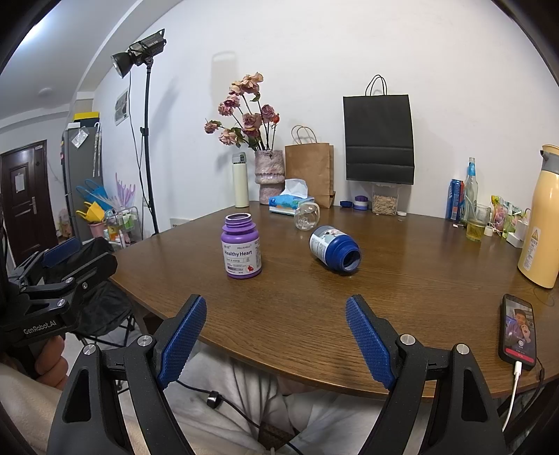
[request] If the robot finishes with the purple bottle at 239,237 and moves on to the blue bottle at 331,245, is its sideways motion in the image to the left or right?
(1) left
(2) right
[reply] (2)
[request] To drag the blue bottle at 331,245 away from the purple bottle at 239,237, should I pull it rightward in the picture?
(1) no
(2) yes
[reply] (2)
